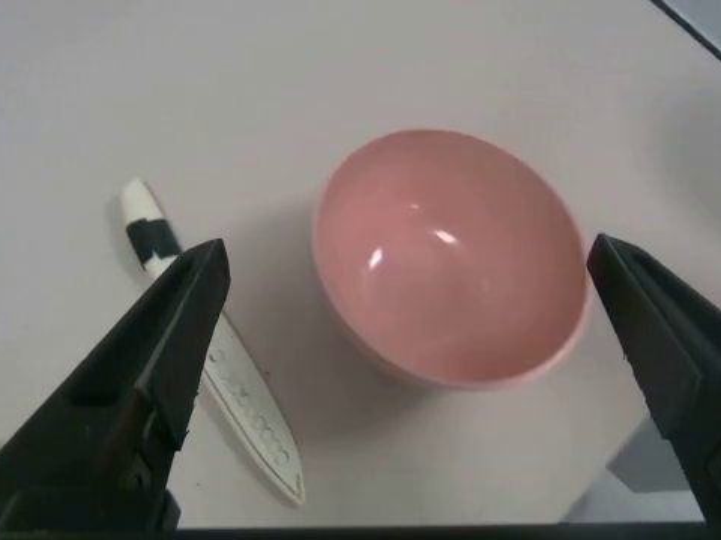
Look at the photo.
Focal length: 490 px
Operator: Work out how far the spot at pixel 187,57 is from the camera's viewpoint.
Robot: 365 mm.
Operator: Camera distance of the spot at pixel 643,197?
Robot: 405 mm.
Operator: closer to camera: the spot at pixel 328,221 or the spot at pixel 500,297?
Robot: The spot at pixel 328,221.
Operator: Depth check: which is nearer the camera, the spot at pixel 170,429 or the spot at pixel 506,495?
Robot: The spot at pixel 170,429.
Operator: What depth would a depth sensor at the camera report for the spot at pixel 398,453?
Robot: 262 mm.
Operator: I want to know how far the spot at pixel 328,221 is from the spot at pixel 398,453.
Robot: 130 mm.
